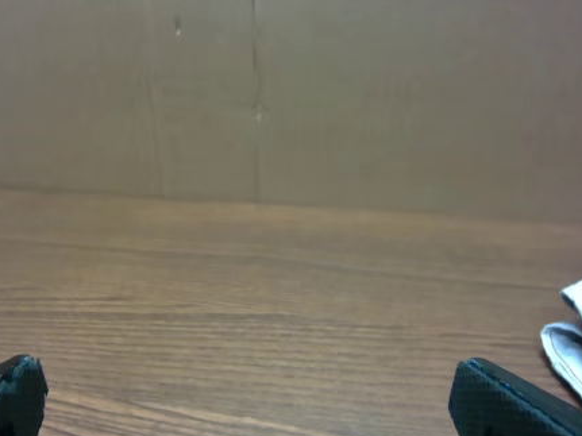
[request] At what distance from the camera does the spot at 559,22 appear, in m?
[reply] Around 0.518 metres.
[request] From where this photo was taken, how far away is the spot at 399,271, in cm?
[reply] Around 48.6 centimetres.
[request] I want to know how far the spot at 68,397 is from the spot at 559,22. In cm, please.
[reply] Around 61.9 centimetres.
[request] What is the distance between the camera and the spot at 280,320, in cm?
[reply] Around 40.2 centimetres.
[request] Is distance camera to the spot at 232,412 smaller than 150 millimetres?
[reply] No.
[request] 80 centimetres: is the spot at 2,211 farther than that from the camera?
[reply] No.
